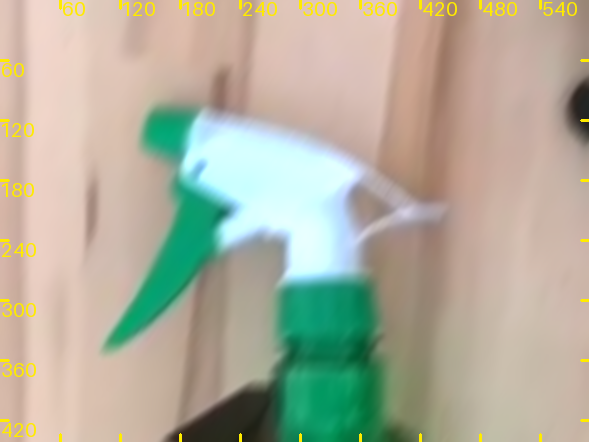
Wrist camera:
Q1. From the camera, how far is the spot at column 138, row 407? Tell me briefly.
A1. It's 27.5 cm away.

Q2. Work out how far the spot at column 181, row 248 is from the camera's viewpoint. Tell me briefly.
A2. Roughly 23.7 cm.

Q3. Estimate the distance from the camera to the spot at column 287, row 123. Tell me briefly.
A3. 24.8 cm.

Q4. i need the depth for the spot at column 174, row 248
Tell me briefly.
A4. Estimated at 23.8 cm.

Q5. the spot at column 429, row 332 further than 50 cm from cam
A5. No.

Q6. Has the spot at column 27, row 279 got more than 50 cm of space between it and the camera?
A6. No.

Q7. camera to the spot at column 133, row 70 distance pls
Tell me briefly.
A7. Approximately 25.1 cm.

